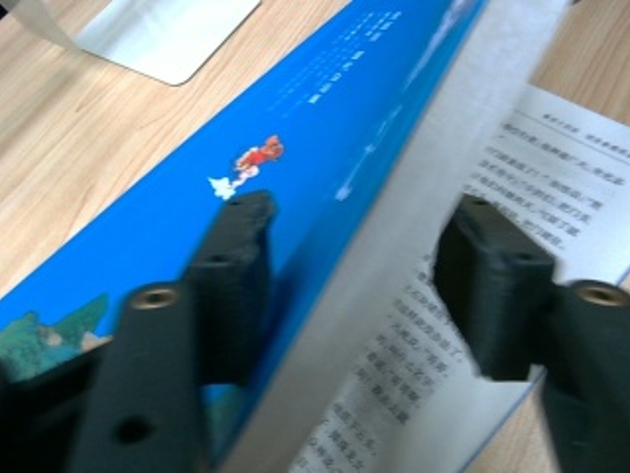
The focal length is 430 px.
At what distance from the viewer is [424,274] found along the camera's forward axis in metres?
0.17

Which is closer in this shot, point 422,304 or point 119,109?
point 422,304

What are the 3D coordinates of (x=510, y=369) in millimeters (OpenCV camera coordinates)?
(35, 24, 76)

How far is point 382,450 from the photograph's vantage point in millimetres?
144

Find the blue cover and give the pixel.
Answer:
[304, 148]

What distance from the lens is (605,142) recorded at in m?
0.17

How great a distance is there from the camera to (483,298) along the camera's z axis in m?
0.07

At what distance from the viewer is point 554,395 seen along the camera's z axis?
0.223 ft

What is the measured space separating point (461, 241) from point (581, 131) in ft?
0.45

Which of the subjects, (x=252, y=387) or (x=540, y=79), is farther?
(x=540, y=79)

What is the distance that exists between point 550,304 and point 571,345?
0.40 inches

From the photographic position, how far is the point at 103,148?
0.850ft

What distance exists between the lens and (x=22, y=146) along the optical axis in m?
0.28

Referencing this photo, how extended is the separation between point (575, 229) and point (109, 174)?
0.773ft

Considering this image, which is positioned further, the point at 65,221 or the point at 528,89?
the point at 65,221

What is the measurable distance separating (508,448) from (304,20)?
250mm

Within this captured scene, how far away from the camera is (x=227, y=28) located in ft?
0.92

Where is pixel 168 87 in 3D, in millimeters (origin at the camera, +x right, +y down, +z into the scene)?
(-92, -93, 269)
